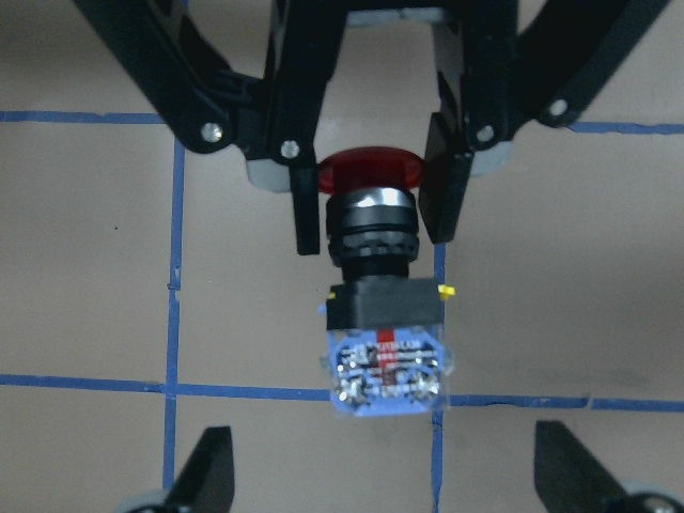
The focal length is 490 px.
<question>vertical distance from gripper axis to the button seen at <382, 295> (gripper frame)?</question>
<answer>5 centimeters up in the tool frame.</answer>
